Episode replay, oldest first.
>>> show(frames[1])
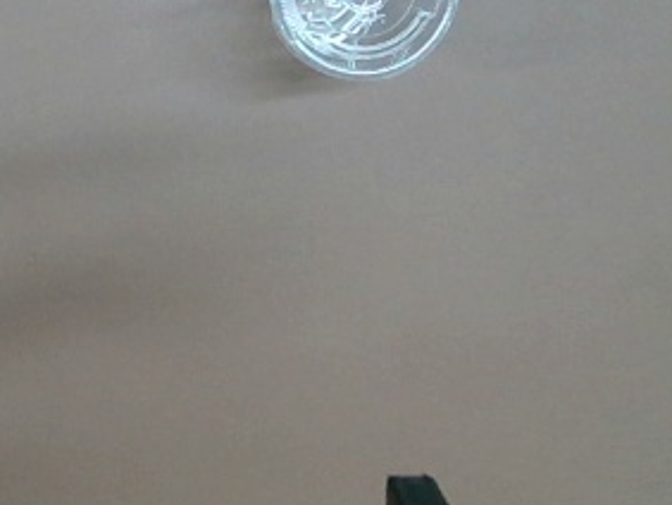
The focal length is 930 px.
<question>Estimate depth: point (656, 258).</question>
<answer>About 26.9 inches.</answer>
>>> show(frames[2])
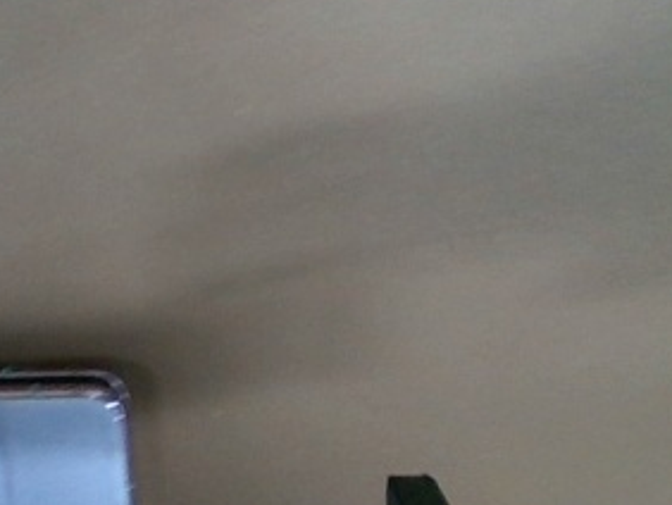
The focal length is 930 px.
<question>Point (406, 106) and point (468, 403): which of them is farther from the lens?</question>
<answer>Point (468, 403) is the more distant one.</answer>
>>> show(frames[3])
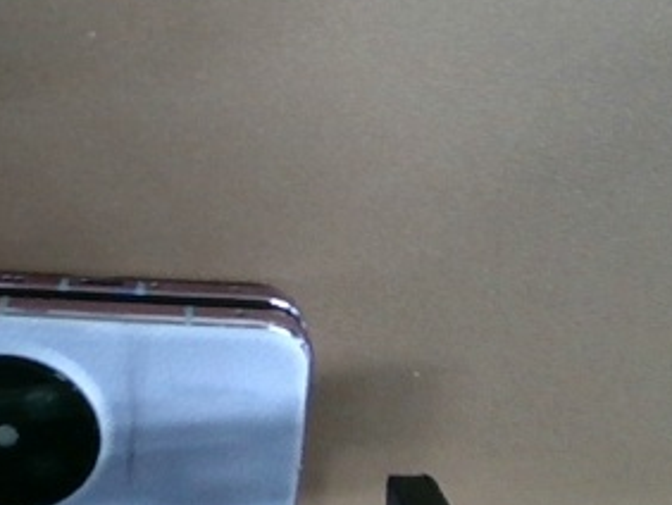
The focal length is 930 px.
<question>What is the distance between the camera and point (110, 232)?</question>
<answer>The depth is 6.1 inches.</answer>
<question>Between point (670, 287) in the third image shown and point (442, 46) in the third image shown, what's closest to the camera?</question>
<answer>Point (442, 46) in the third image shown is nearer.</answer>
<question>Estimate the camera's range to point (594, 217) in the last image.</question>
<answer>Around 6.6 inches.</answer>
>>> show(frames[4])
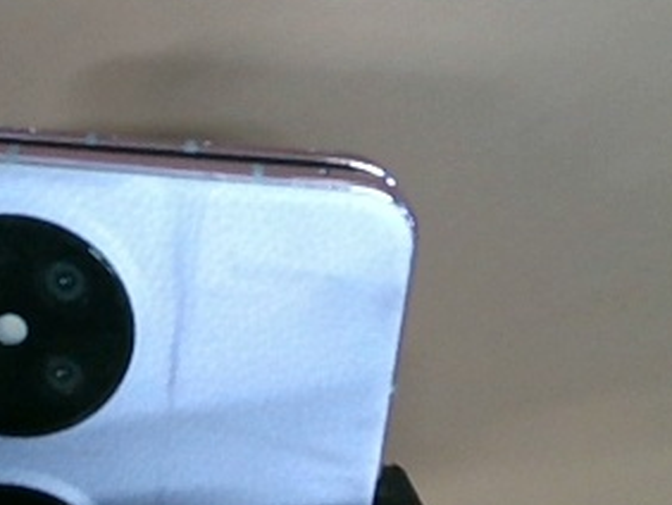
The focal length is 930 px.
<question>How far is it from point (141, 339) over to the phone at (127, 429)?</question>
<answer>I'd say 0.5 inches.</answer>
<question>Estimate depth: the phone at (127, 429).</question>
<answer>Somewhere near 4.9 inches.</answer>
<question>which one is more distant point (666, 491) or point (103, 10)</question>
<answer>I'd go with point (666, 491).</answer>
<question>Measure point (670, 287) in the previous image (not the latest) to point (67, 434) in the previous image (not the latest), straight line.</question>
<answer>I get 4.3 inches.</answer>
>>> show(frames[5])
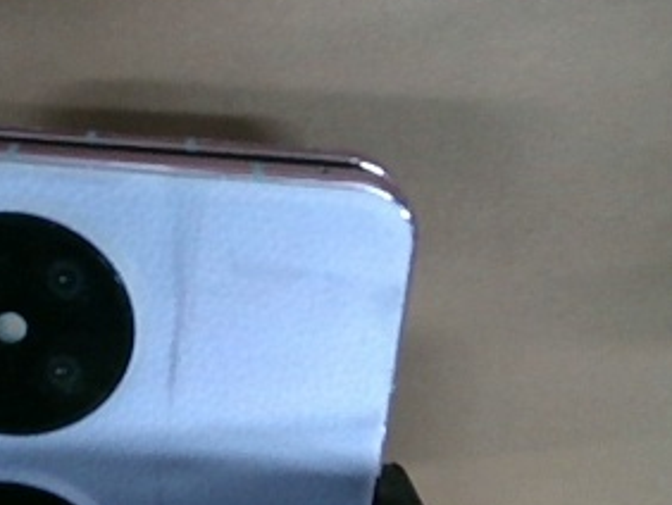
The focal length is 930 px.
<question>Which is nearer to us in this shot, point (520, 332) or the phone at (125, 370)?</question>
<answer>The phone at (125, 370), I think.</answer>
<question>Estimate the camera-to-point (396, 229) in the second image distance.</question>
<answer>Close to 8.7 inches.</answer>
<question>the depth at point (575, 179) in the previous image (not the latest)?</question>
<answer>It's about 7.1 inches away.</answer>
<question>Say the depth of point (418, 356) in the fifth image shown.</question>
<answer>I'd estimate 6.7 inches.</answer>
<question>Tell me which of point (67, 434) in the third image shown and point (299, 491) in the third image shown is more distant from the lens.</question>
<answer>Looks like point (299, 491) in the third image shown.</answer>
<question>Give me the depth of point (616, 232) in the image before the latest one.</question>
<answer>Close to 7.4 inches.</answer>
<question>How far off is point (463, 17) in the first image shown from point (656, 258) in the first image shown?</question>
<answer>About 8.5 inches apart.</answer>
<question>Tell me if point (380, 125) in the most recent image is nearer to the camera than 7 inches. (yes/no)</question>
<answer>Yes</answer>
